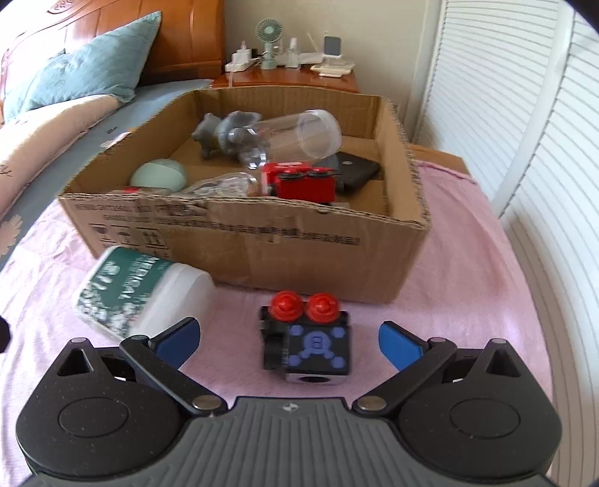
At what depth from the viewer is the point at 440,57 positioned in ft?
2.513

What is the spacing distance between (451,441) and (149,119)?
1.079ft

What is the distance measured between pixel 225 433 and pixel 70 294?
0.746 ft

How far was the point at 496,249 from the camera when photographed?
220 mm

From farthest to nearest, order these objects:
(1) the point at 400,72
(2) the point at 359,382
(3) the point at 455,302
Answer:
(1) the point at 400,72 > (3) the point at 455,302 > (2) the point at 359,382

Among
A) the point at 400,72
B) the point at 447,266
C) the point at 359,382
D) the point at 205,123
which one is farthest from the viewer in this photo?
the point at 400,72

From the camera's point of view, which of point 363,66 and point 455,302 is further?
point 363,66

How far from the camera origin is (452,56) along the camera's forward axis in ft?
2.208

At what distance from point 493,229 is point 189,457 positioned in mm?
324

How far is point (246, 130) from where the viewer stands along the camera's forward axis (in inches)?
8.73

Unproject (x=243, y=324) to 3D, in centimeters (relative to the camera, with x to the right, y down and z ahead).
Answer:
(-3.2, 4.5, 17.9)

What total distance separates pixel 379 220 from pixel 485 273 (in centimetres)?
15.7

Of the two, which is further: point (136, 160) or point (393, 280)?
point (136, 160)

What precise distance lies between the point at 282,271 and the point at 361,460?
0.132 meters

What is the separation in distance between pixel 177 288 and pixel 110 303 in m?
0.045

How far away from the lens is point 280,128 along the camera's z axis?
233mm

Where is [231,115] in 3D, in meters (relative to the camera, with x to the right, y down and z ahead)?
(-0.060, -0.138, 0.243)

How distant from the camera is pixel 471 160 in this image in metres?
0.651

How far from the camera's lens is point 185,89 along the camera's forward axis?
770 mm

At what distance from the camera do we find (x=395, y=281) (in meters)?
0.160

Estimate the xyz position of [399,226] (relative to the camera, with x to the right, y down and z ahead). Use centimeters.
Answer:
(5.2, -1.5, 12.9)

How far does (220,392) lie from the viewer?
0.490ft

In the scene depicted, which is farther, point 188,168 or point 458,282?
point 188,168
